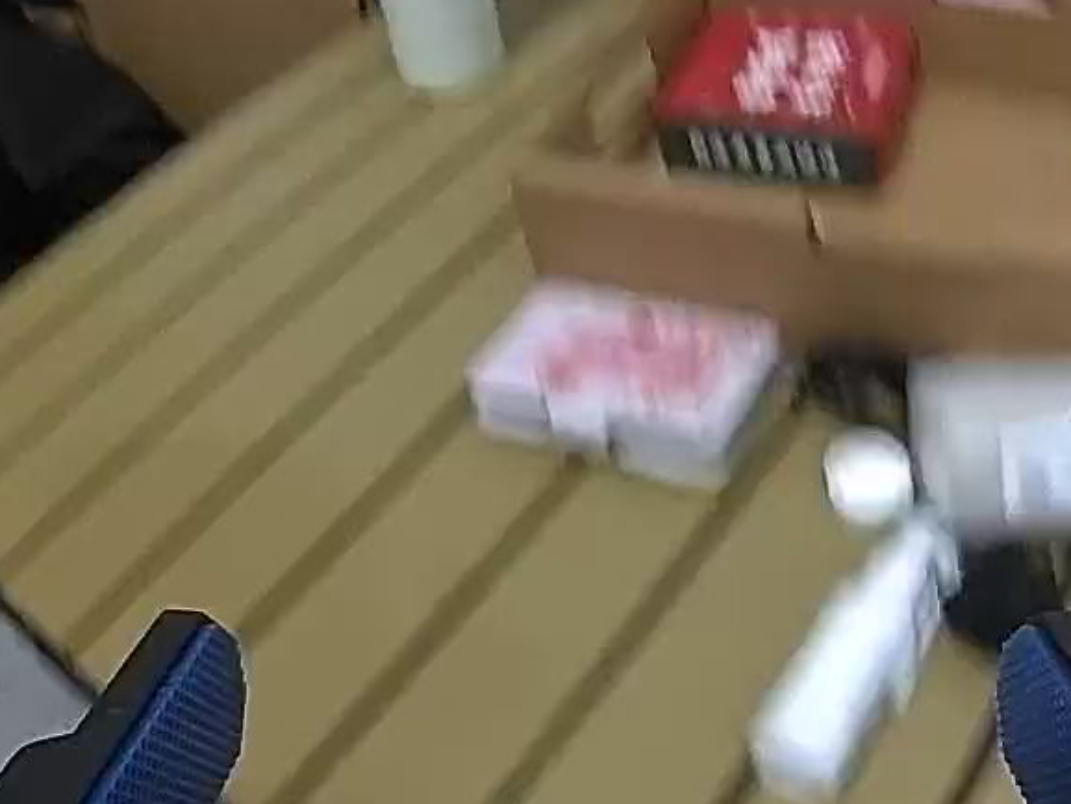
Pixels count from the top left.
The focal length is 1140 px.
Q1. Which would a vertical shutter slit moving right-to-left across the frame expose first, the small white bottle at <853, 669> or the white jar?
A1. the white jar

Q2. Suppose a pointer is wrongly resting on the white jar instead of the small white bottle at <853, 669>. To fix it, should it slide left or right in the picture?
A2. left

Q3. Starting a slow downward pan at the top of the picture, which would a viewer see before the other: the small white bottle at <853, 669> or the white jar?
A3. the white jar

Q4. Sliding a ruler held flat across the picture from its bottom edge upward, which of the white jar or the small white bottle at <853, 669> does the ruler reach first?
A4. the small white bottle

